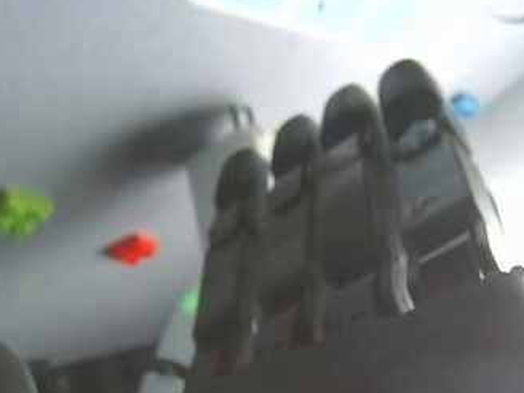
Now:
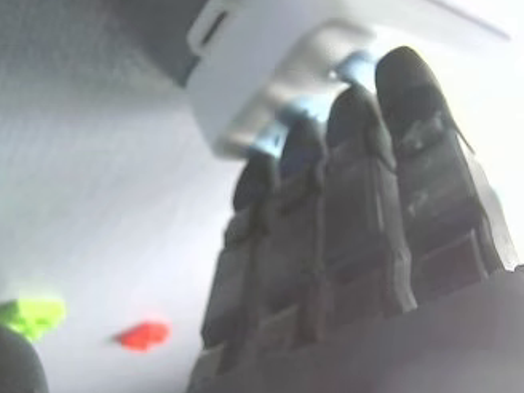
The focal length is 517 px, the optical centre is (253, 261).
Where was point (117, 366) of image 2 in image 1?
[109, 284]
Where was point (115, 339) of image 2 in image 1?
[105, 252]
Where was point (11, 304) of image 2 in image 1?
[1, 193]
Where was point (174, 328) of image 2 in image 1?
[163, 243]
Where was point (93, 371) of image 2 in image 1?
[85, 289]
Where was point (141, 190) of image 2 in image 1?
[121, 60]
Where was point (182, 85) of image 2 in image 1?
out of view
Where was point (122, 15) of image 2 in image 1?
out of view
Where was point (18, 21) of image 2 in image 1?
out of view
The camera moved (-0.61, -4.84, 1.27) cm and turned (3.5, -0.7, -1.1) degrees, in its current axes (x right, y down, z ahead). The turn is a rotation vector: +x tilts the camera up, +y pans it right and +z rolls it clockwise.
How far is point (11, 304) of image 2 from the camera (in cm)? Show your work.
Same point in image 1: (1, 193)
Lens distortion: small
With the camera's turn undone = (1, 193) rotated by (-3.5, 0.7, 1.1) degrees = (11, 221)
Parallax in y = 221 - 304 = -83 px
Pixels from centre = 221 - 261 = -40 px
Depth = (focal length · move down - pixels from centre · move ahead) / parallax = (517 · (-4.84) - (-40) · 1.27) / (-83) = (-2502.28 - (-50.8)) / (-83) = -2451.48 / (-83) = 29.5 cm
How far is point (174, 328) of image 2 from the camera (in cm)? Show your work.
Same point in image 1: (163, 243)
Lens distortion: small
With the camera's turn undone = (163, 243) rotated by (-3.5, 0.7, 1.1) degrees = (170, 273)
Parallax in y = 273 - 328 = -55 px
Pixels from centre = 273 - 261 = 12 px
Depth = (focal length · move down - pixels from centre · move ahead) / parallax = (517 · (-4.84) - 12 · 1.27) / (-55) = (-2502.28 - 15.24) / (-55) = -2517.52 / (-55) = 45.8 cm
